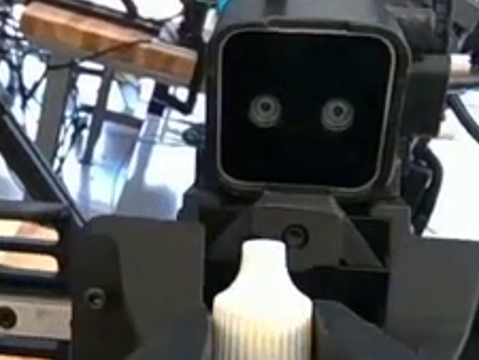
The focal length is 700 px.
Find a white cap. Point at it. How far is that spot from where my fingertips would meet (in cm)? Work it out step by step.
Where the fingertips would meet: pixel (275, 339), depth ≈ 10.9 cm
White cap: pixel (260, 309), depth ≈ 9.5 cm
Forward = object depth - fingertip depth = 9.5 - 10.9 = -1.4 cm
Right of the fingertips ≈ -0.3 cm
Down from the fingertips ≈ -0.6 cm
Distance = sqrt(forward^2 + right^2 + down^2) = sqrt((-1.4)^2 + (-0.3)^2 + (-0.6)^2) = 1.6 cm
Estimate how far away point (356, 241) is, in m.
0.168
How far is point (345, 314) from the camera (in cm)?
10.0
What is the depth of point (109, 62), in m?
1.492
